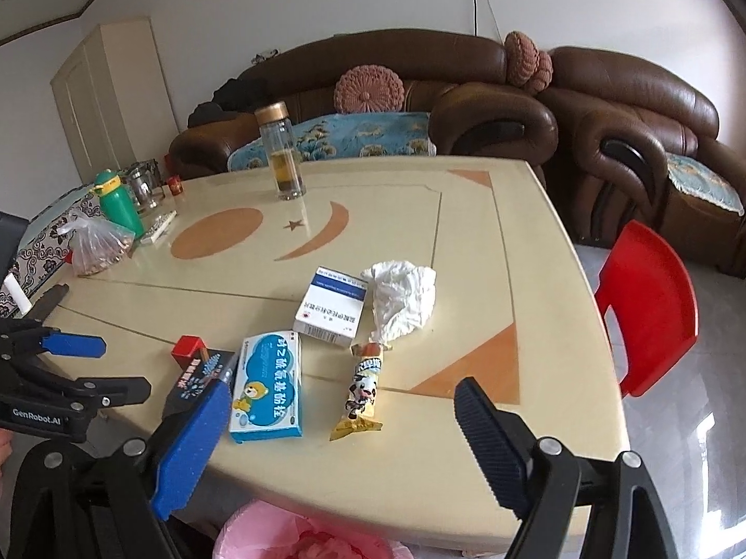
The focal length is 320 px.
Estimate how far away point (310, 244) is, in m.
0.49
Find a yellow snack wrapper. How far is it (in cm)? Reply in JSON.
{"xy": [358, 417], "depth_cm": 22.6}
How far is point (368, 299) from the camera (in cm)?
37.1
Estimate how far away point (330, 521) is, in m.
0.21
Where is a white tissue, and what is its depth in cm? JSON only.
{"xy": [401, 286], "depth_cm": 31.8}
